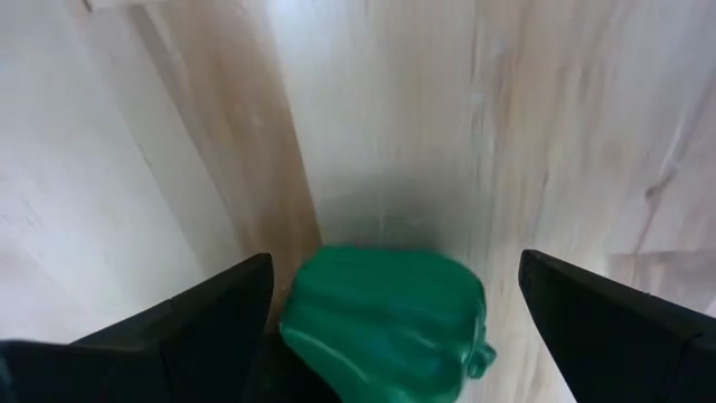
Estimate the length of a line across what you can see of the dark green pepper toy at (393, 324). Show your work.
Actual size ≈ 5.4 cm
Edges: (280, 324), (486, 324)
Size in pixels = 486 - 280 = 206 px
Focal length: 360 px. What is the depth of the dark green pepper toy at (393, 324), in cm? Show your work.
Depth = focal length * actual size / size in pixels = 360 * 5.4 / 206 = 9.4 cm
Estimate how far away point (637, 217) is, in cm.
10.6
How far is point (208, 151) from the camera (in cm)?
9.6
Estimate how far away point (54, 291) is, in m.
0.133
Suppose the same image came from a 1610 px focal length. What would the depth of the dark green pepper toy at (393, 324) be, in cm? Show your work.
Depth = focal length * actual size / size in pixels = 1610 * 5.4 / 206 = 42.2 cm
